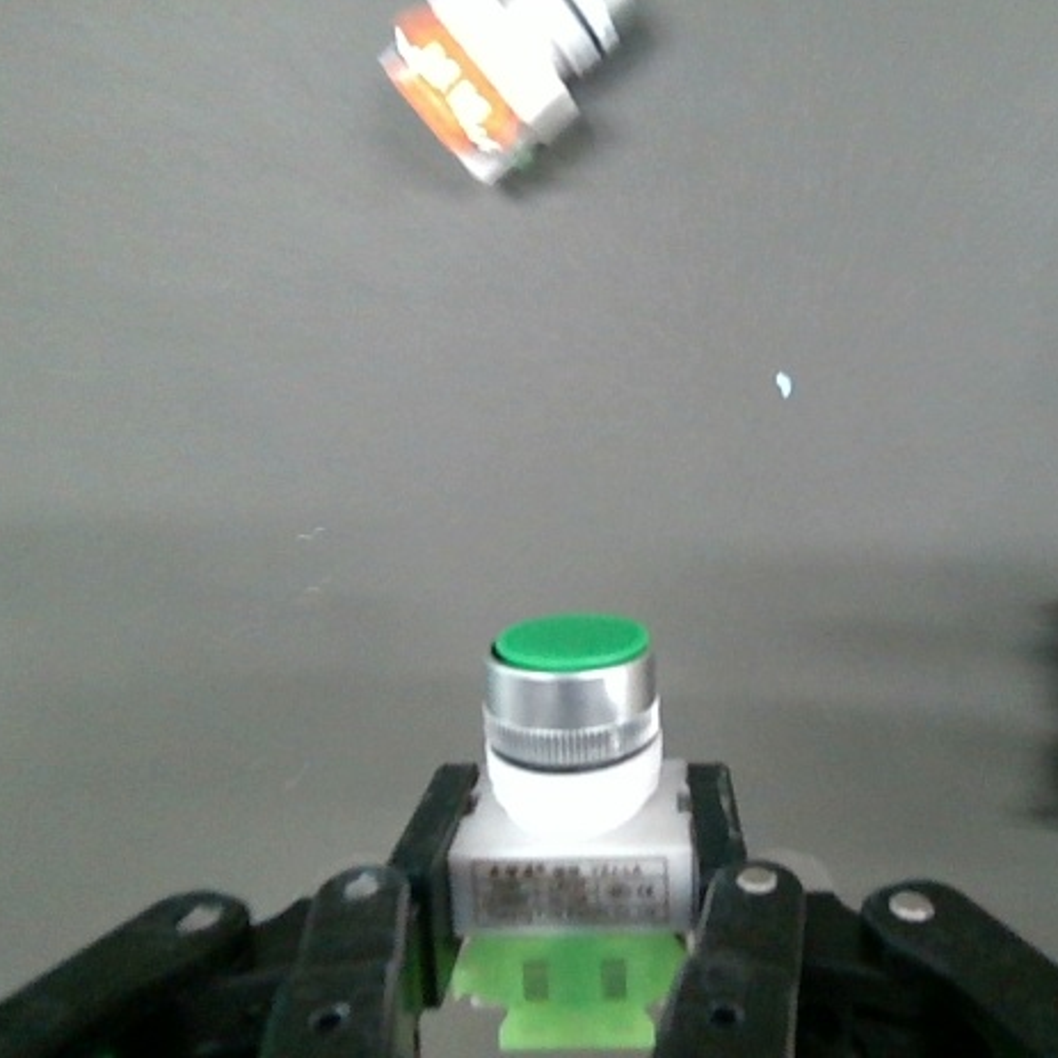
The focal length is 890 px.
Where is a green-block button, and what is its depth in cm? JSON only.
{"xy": [574, 640], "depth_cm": 14.5}
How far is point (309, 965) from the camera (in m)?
0.095
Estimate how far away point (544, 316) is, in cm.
27.1
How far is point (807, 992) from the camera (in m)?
0.104
